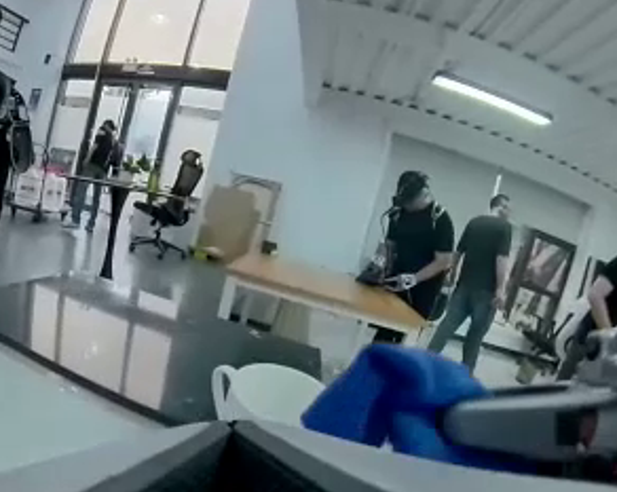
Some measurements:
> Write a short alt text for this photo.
A tilted view of a bright workshop with people standing around tables, and a white mug and a blue cloth close to the camera.
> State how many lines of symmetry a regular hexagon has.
A regular hexagon has six lines of symmetry.
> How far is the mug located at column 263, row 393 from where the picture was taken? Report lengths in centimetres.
22.8 cm.
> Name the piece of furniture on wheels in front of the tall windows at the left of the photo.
It is a black office swivel chair.
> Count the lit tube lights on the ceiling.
Just one.
